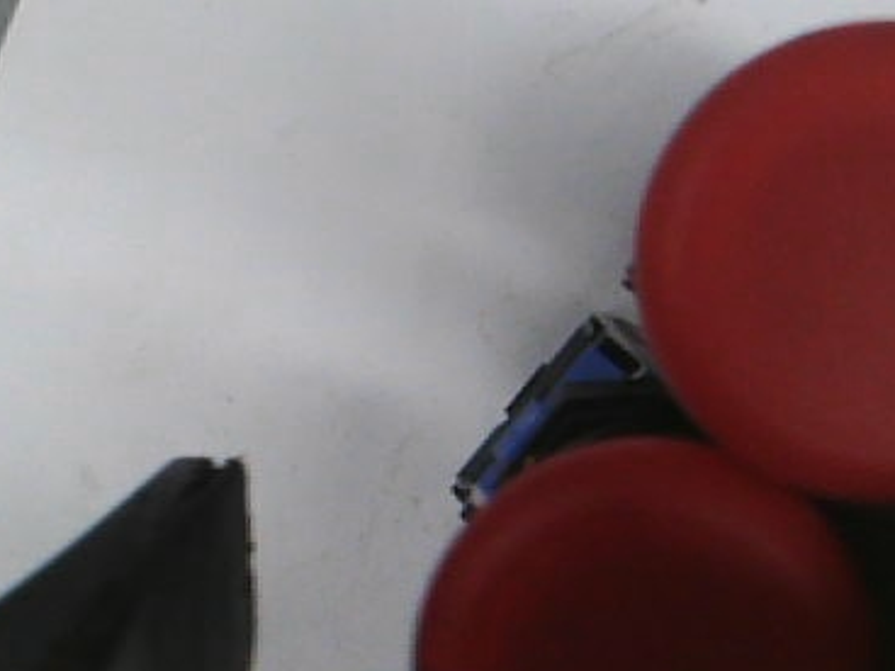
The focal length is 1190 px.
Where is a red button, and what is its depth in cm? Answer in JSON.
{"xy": [886, 254], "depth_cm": 9.7}
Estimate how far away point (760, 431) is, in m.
0.099
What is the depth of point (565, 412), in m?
0.154
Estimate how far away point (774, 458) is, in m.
0.100
